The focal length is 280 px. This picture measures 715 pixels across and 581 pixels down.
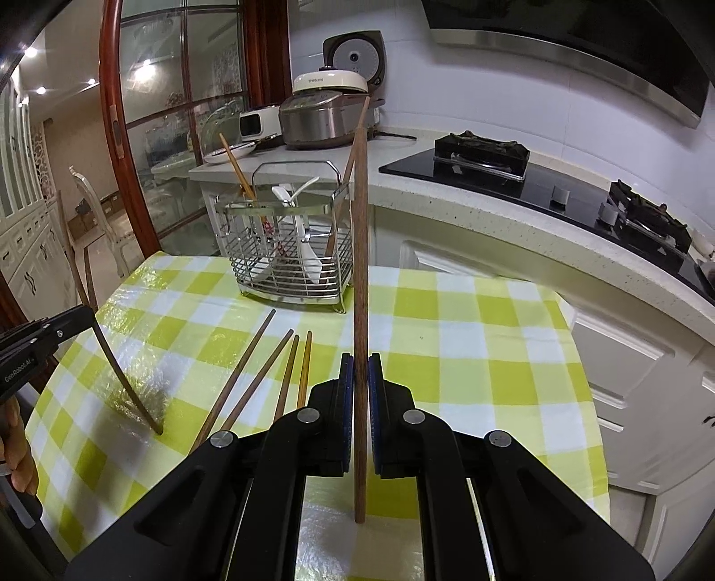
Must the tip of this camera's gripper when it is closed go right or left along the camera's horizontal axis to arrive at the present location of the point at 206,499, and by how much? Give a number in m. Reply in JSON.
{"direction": "left", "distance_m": 0.036}

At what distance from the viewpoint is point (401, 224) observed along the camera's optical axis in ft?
1.581

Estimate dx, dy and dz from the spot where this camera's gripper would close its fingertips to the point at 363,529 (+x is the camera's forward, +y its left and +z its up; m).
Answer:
(0.027, -0.002, -0.145)

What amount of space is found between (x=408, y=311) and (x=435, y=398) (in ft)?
0.408

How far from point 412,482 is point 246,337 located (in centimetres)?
24.6

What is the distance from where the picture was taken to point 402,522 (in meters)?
0.159

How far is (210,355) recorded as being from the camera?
29.5 cm

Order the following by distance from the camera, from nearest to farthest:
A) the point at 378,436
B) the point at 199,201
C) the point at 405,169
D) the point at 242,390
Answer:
1. the point at 378,436
2. the point at 242,390
3. the point at 405,169
4. the point at 199,201

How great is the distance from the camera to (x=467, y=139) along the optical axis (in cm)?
52.1

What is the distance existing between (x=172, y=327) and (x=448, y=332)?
0.375m

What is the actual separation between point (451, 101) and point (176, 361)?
1.018 m

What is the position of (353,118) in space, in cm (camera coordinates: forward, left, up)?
(70.5, 1.8, 53.1)

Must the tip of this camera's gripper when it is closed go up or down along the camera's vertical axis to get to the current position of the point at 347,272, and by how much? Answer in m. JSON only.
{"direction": "up", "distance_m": 0.066}

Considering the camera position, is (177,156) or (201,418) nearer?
(201,418)

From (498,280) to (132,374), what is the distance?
0.541m

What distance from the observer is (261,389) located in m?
0.260

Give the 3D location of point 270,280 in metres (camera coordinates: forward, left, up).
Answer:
(0.337, 0.113, 0.019)

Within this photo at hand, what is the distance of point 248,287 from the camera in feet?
1.130

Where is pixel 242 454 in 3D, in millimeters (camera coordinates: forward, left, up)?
(65, 34, -46)

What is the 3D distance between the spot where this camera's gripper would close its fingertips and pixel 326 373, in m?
0.157

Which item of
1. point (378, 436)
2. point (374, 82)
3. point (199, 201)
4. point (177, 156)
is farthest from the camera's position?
point (199, 201)

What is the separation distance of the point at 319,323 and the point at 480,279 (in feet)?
0.797

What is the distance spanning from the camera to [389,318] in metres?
0.333

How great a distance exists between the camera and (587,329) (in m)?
0.352

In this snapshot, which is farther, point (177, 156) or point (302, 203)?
point (177, 156)

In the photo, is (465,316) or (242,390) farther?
(465,316)

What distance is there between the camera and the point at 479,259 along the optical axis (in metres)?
0.431
